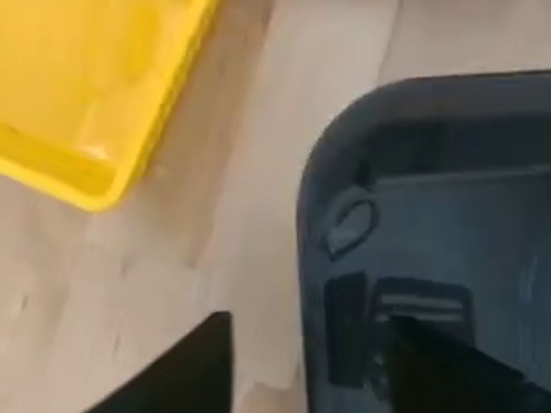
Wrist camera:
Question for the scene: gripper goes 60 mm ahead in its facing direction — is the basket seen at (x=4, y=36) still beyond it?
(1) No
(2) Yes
2
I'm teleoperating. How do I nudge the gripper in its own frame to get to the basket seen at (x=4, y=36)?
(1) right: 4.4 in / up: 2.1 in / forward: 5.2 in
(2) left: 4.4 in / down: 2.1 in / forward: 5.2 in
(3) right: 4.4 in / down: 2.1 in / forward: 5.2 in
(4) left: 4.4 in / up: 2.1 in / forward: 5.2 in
4
